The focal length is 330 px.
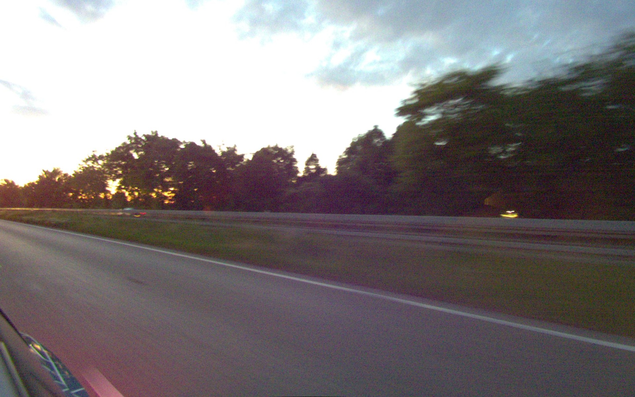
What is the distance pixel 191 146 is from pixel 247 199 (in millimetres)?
10724

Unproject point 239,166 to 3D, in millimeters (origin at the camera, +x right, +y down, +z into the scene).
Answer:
(-8064, -3305, 36259)

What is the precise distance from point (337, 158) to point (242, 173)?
1787 centimetres

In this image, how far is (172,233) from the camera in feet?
45.2

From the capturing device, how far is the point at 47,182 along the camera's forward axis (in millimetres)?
78896

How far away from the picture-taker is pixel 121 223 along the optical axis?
17858 millimetres

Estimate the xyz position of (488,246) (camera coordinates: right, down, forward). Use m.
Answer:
(3.78, 1.02, 7.11)

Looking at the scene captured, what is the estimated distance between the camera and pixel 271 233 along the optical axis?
9791 millimetres

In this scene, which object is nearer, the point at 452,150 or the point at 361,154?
the point at 452,150

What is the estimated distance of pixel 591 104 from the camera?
14705 millimetres

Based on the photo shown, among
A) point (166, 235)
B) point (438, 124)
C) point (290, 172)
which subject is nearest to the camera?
point (166, 235)

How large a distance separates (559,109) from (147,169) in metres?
41.6

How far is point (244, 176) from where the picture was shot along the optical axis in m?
31.8

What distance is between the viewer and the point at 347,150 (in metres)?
45.0

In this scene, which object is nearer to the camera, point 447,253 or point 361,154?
point 447,253

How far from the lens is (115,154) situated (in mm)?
46992

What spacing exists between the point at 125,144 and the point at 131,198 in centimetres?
922

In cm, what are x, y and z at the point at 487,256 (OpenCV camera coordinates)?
(339, 112, 639)

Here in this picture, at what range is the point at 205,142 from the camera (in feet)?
130

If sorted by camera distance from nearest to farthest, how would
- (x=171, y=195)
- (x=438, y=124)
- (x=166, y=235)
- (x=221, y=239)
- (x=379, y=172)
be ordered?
(x=221, y=239)
(x=166, y=235)
(x=438, y=124)
(x=379, y=172)
(x=171, y=195)

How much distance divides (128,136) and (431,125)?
46.6 meters

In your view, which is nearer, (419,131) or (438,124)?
(438,124)

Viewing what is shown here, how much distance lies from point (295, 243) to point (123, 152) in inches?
1945
